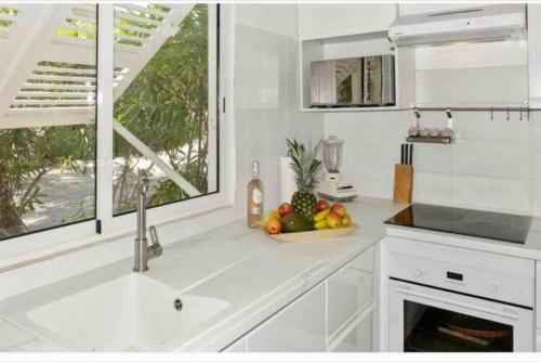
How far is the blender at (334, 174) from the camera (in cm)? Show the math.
Edges: (337, 136), (337, 201)
Physical size ≈ 36.8 cm
Size in pixels = 201 - 136 = 65 px
Focal length ≈ 450 px
Distance = focal length × physical size / size in pixels = 450 × 36.8 / 65 = 254.8 cm
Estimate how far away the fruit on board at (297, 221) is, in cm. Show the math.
Edges: (281, 225), (313, 223)
Physical size ≈ 13.5 cm
Size in pixels = √((313 - 281)² + (225 - 223)²) = 32 px
Distance = focal length × physical size / size in pixels = 450 × 13.5 / 32 = 189.8 cm
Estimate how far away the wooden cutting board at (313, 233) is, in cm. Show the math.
Edges: (273, 238), (358, 228)
Physical size ≈ 35.8 cm
Size in pixels = √((358 - 273)² + (238 - 228)²) = 86 px
Distance = focal length × physical size / size in pixels = 450 × 35.8 / 86 = 187.3 cm
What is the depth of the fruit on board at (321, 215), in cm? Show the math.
Edges: (313, 219), (330, 212)
Physical size ≈ 8.0 cm
Size in pixels = √((330 - 313)² + (219 - 212)²) = 18 px
Distance = focal length × physical size / size in pixels = 450 × 8.0 / 18 = 200.0 cm
